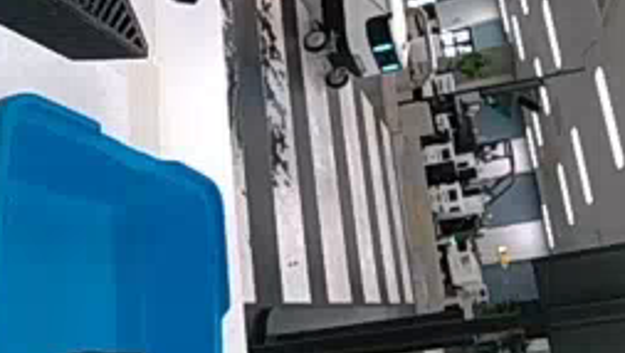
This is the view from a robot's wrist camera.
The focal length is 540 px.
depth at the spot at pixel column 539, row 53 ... 700.2 centimetres.
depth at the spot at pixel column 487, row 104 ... 778.0 centimetres.
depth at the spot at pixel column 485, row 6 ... 731.1 centimetres.
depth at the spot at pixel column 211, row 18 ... 76.6 centimetres.
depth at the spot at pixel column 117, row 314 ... 46.4 centimetres.
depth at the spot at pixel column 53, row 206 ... 42.5 centimetres.
